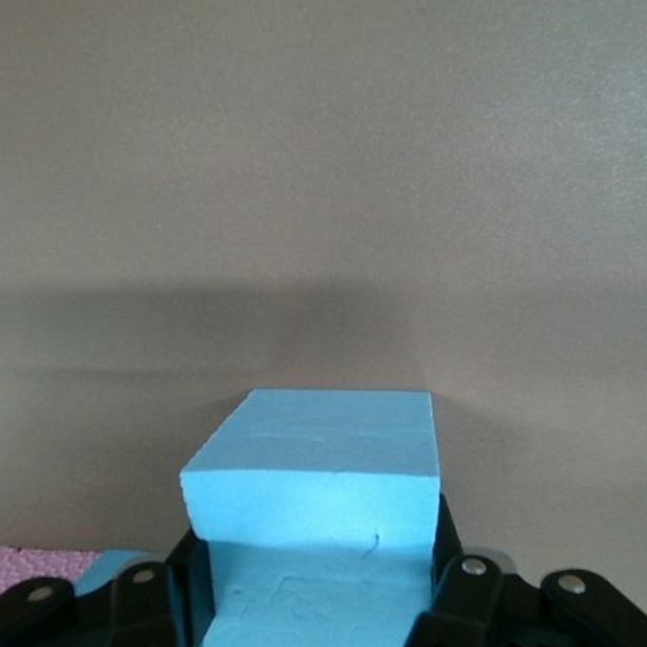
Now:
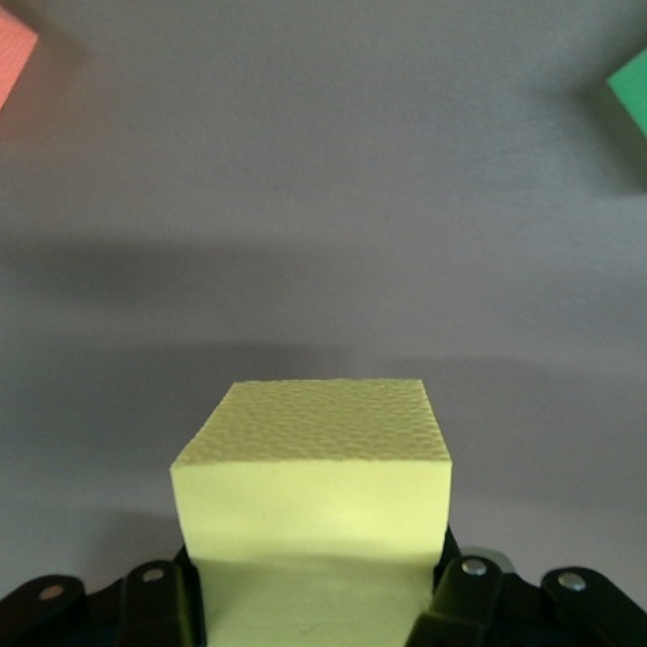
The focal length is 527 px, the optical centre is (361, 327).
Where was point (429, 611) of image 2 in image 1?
on the gripper
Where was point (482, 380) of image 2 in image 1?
[608, 83]
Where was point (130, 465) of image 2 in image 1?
[53, 293]
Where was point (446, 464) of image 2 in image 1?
moved
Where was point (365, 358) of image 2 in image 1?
[411, 63]
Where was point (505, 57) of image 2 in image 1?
out of view
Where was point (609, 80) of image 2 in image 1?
out of view
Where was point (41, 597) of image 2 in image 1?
on the gripper
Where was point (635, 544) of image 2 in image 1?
out of view
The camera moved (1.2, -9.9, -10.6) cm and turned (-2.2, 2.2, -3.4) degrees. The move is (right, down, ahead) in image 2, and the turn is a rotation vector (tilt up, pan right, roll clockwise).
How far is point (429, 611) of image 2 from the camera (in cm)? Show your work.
In image 1: it moves with the camera, so can't triangulate
Estimated depth ≈ 9.3 cm
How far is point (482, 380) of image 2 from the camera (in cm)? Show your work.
In image 1: (608, 83)
Lens distortion: small
With the camera's turn undone = (608, 83) rotated by (2.2, -2.2, 3.4) degrees = (602, 77)
Disparity in y = 77 - 380 = -303 px
Pixels from centre = 77 - 327 = -250 px
Depth = (focal length · move down - pixels from centre · move ahead) / disparity = (527 · (-9.9) - (-250) · (-10.6)) / (-303) = (-5217.3 - 2650) / (-303) = -7867.3 / (-303) = 26.0 cm
